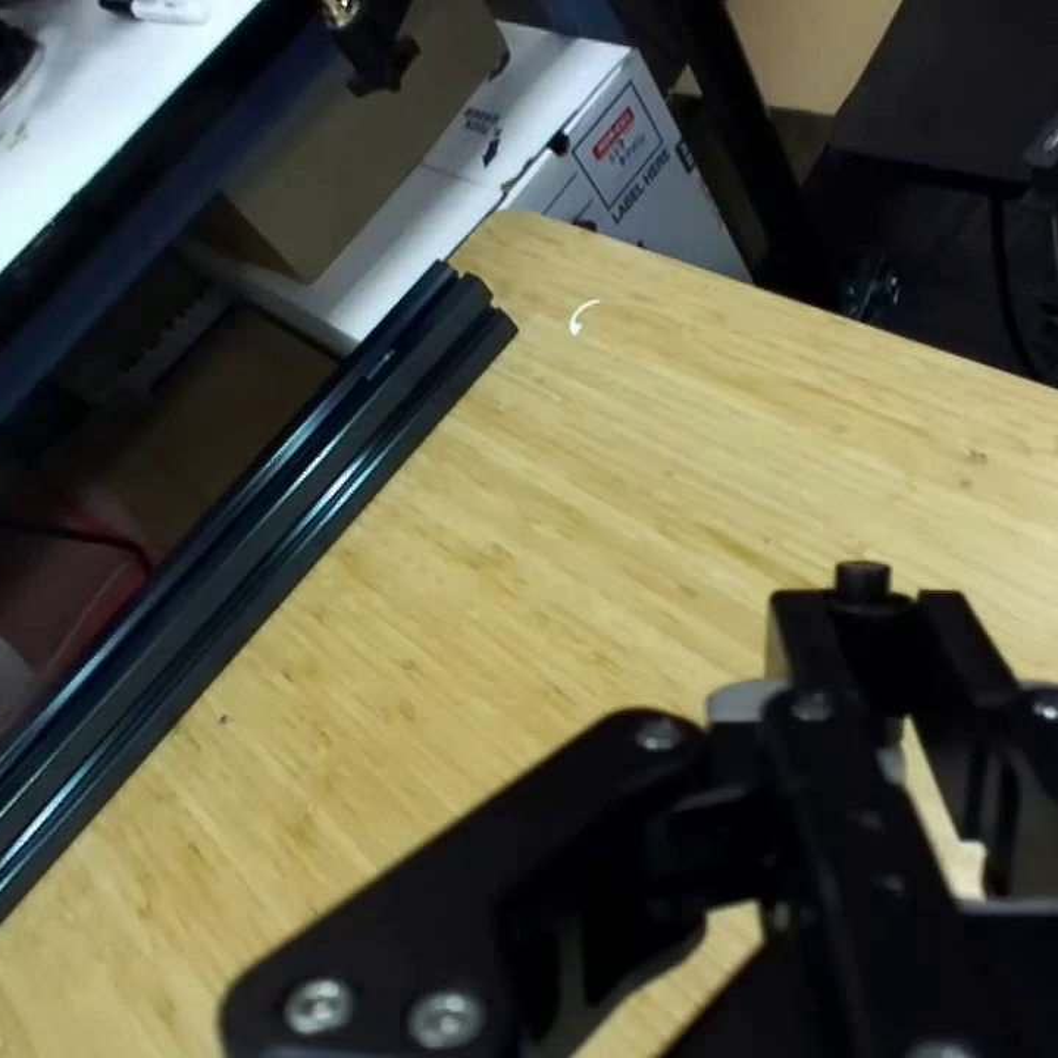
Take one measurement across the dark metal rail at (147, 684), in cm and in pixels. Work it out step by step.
Physical size ≈ 5.5 cm
Opposite edges: (102, 644), (182, 715)
Size in the image = √((182 - 102)² + (715 - 644)²) = 107 px
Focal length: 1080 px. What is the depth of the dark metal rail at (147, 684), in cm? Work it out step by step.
Depth = focal length × physical size / size in the image = 1080 × 5.5 / 107 = 55.5 cm
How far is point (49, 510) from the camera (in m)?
0.998
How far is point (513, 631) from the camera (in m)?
0.512
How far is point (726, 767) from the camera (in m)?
0.124
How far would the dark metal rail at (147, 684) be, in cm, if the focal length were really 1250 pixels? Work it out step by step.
Depth = focal length × physical size / size in the image = 1250 × 5.5 / 107 = 64.3 cm
